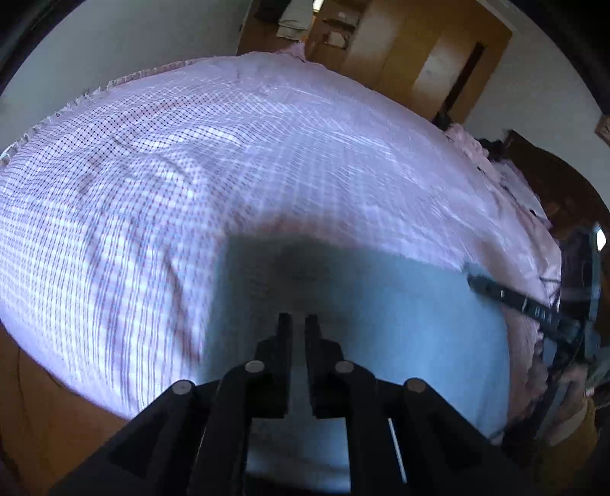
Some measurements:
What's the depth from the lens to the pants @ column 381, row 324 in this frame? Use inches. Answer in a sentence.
I'd estimate 5.4 inches.

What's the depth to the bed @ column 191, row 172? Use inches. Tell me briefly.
About 6.8 inches from the camera.

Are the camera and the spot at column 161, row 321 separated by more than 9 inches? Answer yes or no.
no

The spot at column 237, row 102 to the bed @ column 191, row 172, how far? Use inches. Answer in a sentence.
I get 7.6 inches.

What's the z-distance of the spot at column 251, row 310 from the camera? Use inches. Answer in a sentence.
Its depth is about 5.4 inches.

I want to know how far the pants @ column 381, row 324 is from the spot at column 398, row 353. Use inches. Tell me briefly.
roughly 0.9 inches

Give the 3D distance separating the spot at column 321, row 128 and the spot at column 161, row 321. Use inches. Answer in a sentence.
It comes to 12.9 inches.

